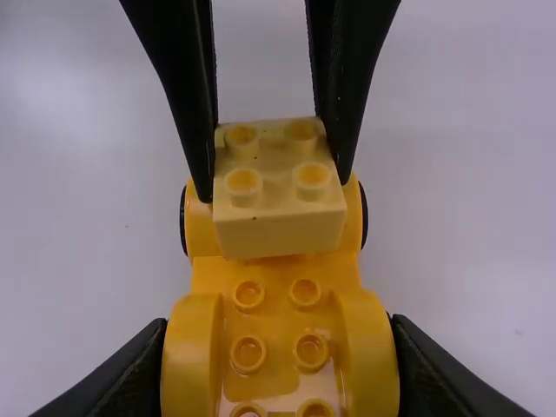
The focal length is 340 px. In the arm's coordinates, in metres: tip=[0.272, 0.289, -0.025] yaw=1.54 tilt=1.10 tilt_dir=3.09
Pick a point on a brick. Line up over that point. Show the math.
Brick: pixel (280, 228)
Where the gripper would land: (281, 337)
Gap right in the image ≈ -0.001 m
Gap up in the image ≈ 0.018 m
Image right, in the arm's axes = (cos(yaw), sin(yaw)) = (cos(1.54), sin(1.54)) = (0.031, 1.000)
Image up, in the arm's axes = (-sin(yaw), cos(yaw)) = (-1.000, 0.031)
Move = gap right · image right + gap up · image up = -0.001 · (0.031, 1.000) + 0.018 · (-1.000, 0.031) = (-0.018, 0.000) m
Target = tip + move = (0.272, 0.289) + (-0.018, 0.000) = (0.254, 0.289) m
Length of the move = √((-0.018)² + 0.000²) = 0.018 m
Lined up already (within 0.02 m)? 0.018 < 0.02, so yes
